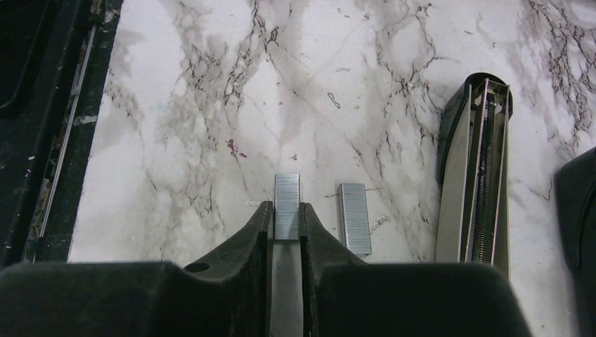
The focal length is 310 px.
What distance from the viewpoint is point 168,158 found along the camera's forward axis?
0.162 meters

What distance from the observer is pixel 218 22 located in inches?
8.02

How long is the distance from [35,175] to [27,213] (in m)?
0.020

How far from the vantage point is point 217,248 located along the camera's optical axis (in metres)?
0.090

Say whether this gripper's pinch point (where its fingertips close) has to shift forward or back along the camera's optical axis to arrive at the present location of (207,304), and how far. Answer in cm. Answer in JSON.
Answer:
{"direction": "back", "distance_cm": 10.1}

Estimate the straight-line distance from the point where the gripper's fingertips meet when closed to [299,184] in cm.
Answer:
1.8

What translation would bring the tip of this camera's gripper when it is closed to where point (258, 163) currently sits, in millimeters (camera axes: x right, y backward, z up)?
(-17, -15, 22)

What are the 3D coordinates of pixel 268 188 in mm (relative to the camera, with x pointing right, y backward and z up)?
(-16, -160, -10)

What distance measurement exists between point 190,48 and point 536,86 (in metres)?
0.231

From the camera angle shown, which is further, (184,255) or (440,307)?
(184,255)

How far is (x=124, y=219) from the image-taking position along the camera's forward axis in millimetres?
147

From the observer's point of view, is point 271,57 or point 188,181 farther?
point 271,57

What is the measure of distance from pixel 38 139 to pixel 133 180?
2.33 inches

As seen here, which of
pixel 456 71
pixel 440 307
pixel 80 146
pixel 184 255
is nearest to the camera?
pixel 440 307

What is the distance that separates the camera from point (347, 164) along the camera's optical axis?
0.169 meters

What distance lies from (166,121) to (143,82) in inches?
1.26

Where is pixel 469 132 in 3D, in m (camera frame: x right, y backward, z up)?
(0.086, -0.154, 0.019)

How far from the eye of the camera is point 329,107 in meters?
0.183

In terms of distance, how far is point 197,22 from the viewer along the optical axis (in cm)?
20.2

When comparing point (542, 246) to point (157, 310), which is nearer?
point (157, 310)

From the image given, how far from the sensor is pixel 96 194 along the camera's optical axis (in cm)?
15.1

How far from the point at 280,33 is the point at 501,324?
0.207 metres

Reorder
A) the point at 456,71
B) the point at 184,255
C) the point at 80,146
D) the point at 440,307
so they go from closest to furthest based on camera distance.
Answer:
the point at 440,307 < the point at 184,255 < the point at 80,146 < the point at 456,71

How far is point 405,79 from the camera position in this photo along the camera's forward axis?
0.644ft

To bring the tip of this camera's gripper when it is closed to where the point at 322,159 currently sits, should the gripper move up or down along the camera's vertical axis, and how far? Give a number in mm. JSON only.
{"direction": "up", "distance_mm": 25}

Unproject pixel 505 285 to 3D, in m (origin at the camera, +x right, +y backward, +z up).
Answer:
(0.023, -0.033, -0.013)

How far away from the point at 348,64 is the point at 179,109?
0.109 metres
